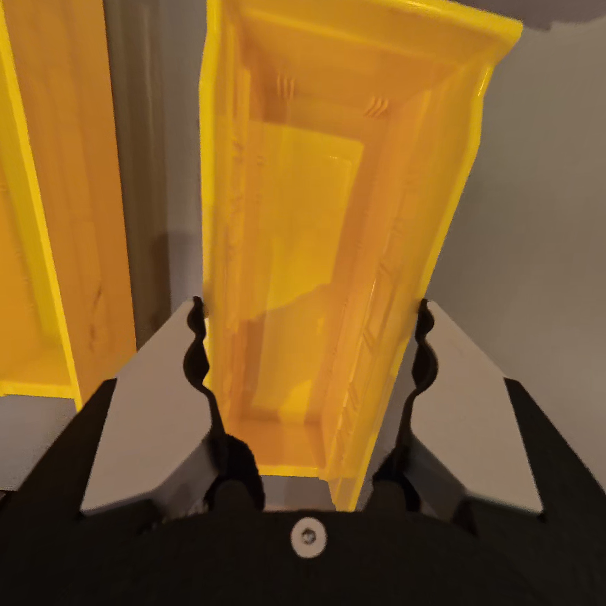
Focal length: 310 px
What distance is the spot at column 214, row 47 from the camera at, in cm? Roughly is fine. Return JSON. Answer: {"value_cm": 12}
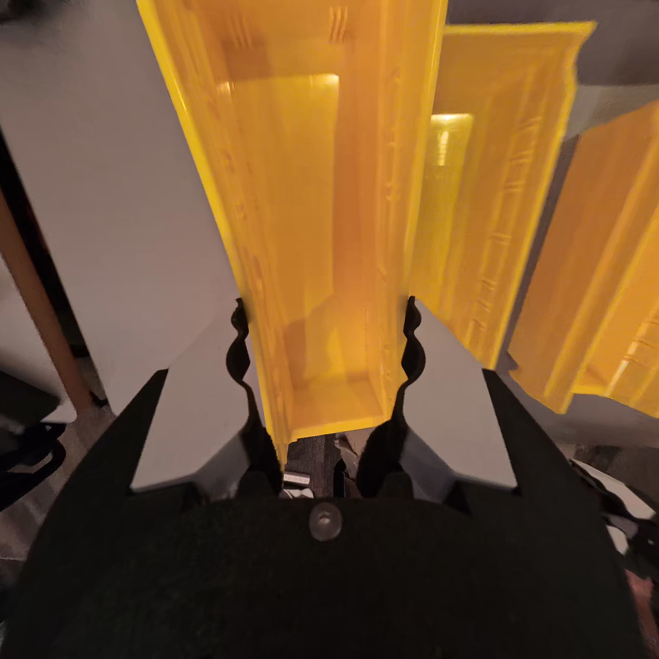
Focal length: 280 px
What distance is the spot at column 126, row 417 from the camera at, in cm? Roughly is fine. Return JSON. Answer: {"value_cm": 7}
